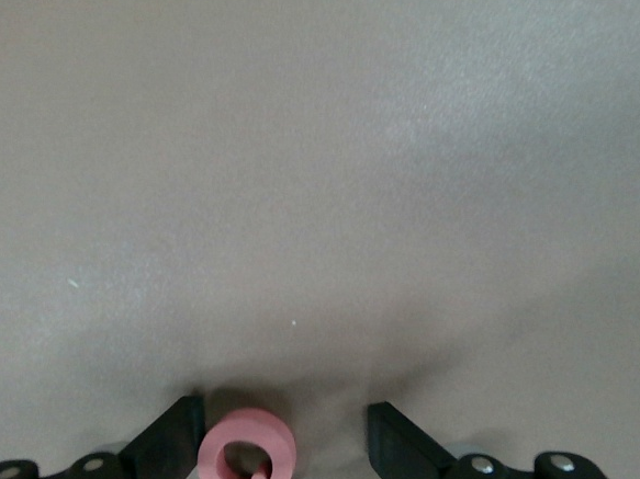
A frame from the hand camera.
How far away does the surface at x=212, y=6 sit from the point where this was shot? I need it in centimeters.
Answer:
Approximately 14 centimeters
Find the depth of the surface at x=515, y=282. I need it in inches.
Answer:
Approximately 5 inches
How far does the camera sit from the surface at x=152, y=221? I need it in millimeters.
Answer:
Approximately 148 millimeters
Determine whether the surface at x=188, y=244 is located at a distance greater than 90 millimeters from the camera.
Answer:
Yes
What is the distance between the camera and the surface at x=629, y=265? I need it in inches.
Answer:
Approximately 5 inches
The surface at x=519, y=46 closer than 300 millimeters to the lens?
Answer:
Yes
